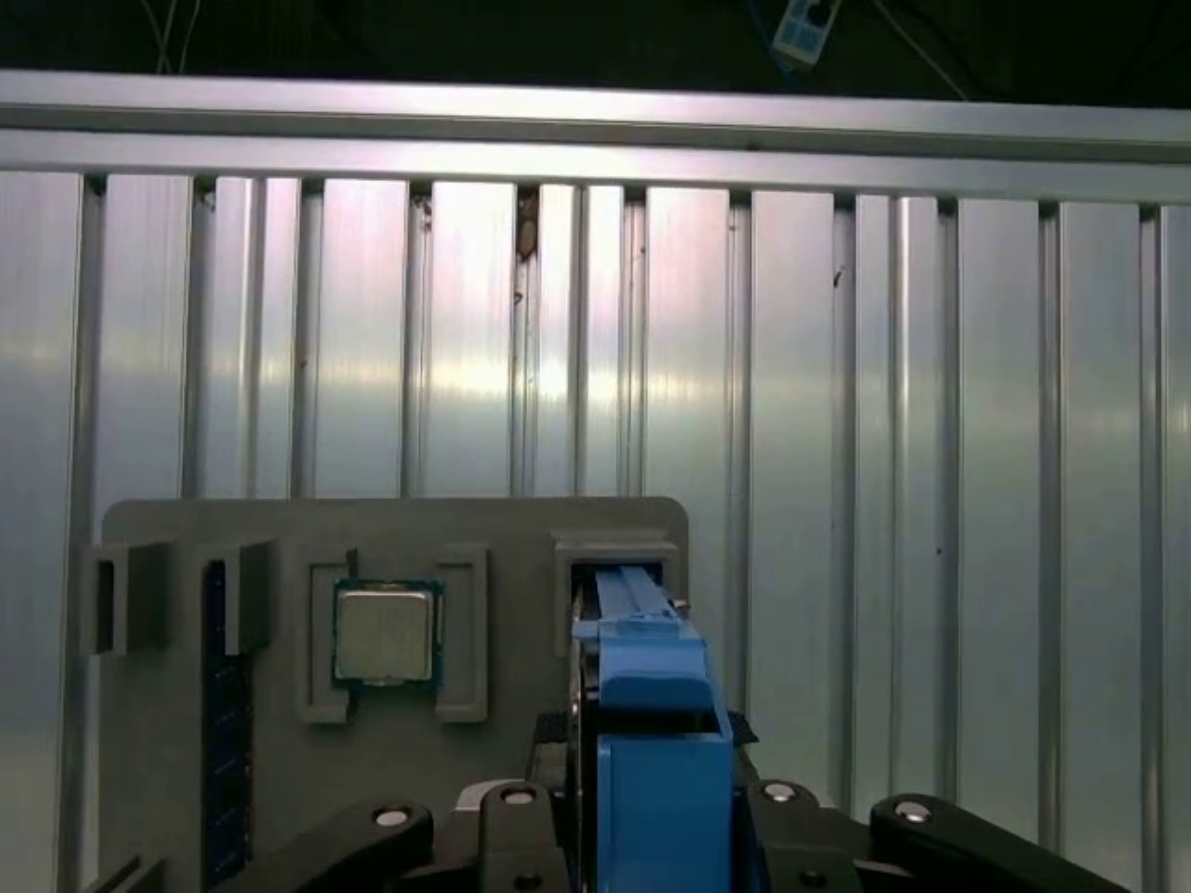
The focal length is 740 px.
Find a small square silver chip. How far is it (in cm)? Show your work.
Pixel: (382, 618)
Opposite edges: (385, 585), (385, 685)
Span in pixels = 685 - 585 = 100 px
Actual span ≈ 3.4 cm
Distance from the camera = focal length × actual span / span in pixels = 740 × 3.4 / 100 = 25.2 cm
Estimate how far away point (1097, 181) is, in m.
0.281
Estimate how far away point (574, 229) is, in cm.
27.6
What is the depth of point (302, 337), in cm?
27.2
